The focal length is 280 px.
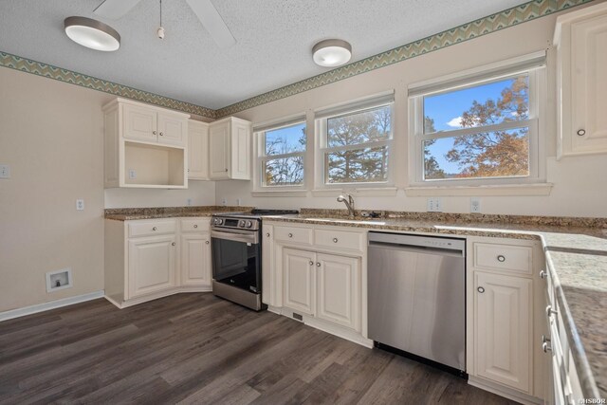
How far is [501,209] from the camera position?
207 cm

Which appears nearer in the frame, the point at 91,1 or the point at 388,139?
the point at 91,1

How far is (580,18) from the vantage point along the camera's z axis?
5.06 feet

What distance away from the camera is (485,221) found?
2111mm

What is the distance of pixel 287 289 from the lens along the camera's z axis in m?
2.63

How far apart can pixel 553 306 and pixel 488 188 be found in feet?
4.56

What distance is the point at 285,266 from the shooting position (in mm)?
2645

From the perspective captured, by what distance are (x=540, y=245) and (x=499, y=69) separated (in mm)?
1391

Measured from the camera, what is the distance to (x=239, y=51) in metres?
2.63

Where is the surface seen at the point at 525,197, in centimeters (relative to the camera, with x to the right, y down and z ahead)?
(156, -3, 199)

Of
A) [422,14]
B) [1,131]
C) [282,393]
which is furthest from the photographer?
[1,131]

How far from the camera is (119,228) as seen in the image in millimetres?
2971

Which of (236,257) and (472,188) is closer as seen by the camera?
(472,188)

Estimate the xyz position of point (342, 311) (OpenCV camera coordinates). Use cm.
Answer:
(31, 86, 225)

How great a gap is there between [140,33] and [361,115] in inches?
82.4

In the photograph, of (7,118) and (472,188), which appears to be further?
(7,118)

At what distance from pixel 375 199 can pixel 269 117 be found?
180 cm

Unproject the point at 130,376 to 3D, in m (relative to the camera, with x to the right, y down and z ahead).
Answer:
(-1.09, 1.10, 1.80)

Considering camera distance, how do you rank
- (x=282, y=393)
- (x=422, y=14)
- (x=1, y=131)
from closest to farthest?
(x=282, y=393) → (x=422, y=14) → (x=1, y=131)

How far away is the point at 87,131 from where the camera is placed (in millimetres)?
3162

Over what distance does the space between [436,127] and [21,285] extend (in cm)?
415

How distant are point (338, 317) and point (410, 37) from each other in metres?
2.40

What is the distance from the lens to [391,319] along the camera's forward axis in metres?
1.98
